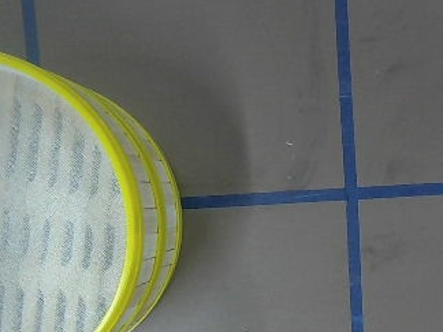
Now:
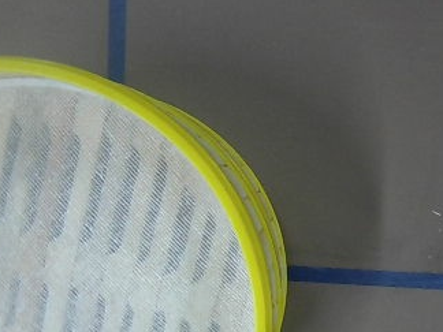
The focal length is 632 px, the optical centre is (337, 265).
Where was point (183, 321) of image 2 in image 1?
[87, 226]
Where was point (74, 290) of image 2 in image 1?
[6, 211]
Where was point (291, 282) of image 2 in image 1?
[186, 209]
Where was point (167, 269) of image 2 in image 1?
[70, 189]
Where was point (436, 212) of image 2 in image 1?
[288, 142]
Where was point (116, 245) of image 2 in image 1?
[32, 175]
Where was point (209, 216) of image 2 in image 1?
[95, 147]
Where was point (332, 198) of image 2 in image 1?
[208, 141]
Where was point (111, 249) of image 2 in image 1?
[29, 179]
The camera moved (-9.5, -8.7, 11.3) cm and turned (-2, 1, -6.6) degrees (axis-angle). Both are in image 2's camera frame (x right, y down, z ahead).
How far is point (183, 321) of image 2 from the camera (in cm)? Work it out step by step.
Same point in image 1: (87, 226)
Lens distortion: small
Corrected for the turn = (87, 226) rotated by (2, -1, 6.6) degrees = (81, 174)
Shift in y = 174 - 321 = -147 px
Pixels from centre = 174 - 265 = -91 px
Depth = (focal length * move down - pixels from centre * move ahead) / shift = (632 * (-8.7) - (-91) * 11.3) / (-147) = (-5498.4 - (-1028.3)) / (-147) = -4470.1 / (-147) = 30.4 cm
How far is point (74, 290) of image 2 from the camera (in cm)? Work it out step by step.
Same point in image 1: (6, 211)
Lens distortion: small
Corrected for the turn = (6, 211) rotated by (2, -1, 6.6) degrees = (0, 149)
Shift in y = 149 - 290 = -141 px
Pixels from centre = 149 - 265 = -116 px
Depth = (focal length * move down - pixels from centre * move ahead) / shift = (632 * (-8.7) - (-116) * 11.3) / (-141) = (-5498.4 - (-1310.8)) / (-141) = -4187.6 / (-141) = 29.7 cm
